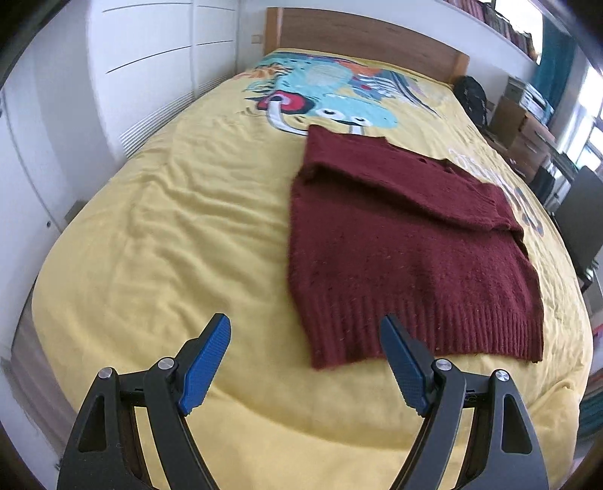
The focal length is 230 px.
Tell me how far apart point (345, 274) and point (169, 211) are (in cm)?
30.1

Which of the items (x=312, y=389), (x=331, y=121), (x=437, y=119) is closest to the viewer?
(x=312, y=389)

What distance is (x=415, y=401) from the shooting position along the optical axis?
0.066 meters

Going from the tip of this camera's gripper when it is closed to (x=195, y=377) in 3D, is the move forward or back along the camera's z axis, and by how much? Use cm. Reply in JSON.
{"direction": "back", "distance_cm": 6.1}

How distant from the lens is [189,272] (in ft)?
0.930

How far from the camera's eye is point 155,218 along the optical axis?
0.334m

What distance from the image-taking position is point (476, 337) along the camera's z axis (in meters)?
0.227

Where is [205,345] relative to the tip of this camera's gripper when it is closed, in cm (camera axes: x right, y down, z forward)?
(-4.0, 0.4, -4.6)

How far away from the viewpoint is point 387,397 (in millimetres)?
210

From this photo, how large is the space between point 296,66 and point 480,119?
4.595 ft

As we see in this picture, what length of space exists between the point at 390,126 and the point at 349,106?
0.168 metres

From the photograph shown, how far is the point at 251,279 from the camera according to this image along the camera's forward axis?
281 mm

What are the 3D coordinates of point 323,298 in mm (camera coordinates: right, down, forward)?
(23, 51, 257)

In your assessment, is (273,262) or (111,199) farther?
(111,199)

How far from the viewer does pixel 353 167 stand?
13.84 inches

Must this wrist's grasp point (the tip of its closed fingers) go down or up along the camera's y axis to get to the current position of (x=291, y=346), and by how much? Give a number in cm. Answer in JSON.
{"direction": "down", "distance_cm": 6.6}

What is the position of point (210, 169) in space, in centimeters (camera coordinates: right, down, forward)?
(-17.4, -15.7, 39.2)

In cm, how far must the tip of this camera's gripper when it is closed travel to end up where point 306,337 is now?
12.2

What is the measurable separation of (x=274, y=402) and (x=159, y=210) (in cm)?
34.6

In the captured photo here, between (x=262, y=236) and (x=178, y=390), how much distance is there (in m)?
0.264

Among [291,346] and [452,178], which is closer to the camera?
[291,346]

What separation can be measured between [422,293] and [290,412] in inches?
8.32

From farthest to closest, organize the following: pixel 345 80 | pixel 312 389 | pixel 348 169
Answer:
pixel 345 80
pixel 348 169
pixel 312 389

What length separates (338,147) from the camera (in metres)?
0.404

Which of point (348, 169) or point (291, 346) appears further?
point (348, 169)

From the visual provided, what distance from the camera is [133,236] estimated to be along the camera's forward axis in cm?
31.0

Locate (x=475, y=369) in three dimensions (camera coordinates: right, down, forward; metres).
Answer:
(0.231, 0.156, 0.215)
